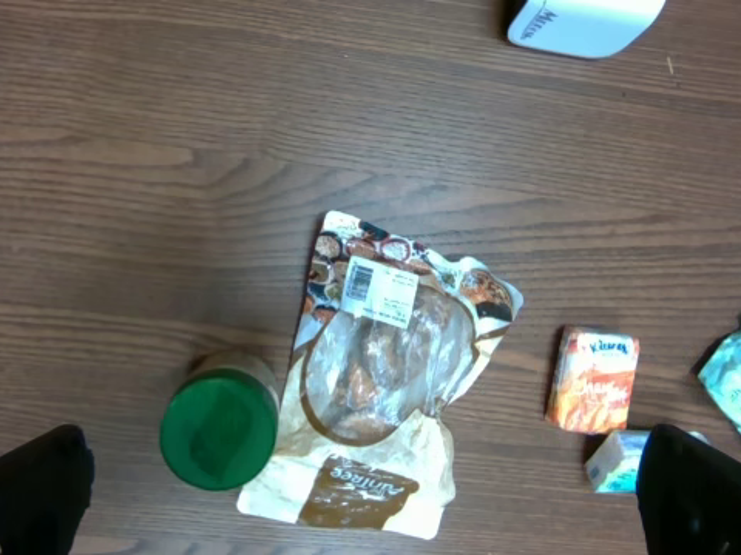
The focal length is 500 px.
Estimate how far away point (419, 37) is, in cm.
37.1
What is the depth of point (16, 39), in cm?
34.2
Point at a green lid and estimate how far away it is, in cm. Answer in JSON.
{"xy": [221, 413], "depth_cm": 28.1}
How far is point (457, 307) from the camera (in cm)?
35.0
